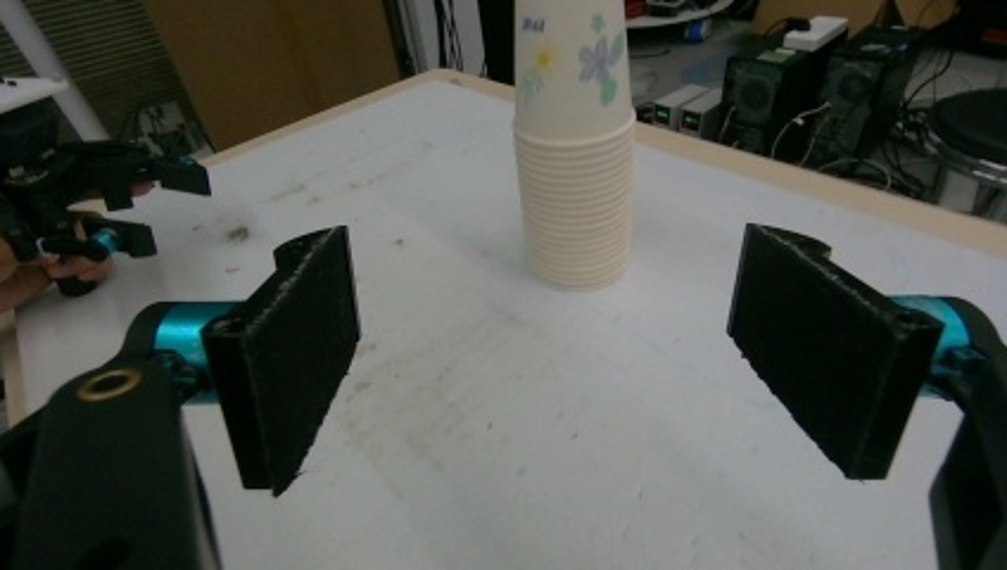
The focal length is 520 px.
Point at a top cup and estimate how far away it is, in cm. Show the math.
Location: (571, 53)
Opposite edges: (516, 71), (628, 71)
Span in pixels = 628 - 516 = 112 px
Actual span ≈ 5.8 cm
Depth = focal length × actual span / span in pixels = 520 × 5.8 / 112 = 26.9 cm
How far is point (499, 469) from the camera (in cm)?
25.2
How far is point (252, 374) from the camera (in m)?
0.070
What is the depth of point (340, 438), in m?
0.278
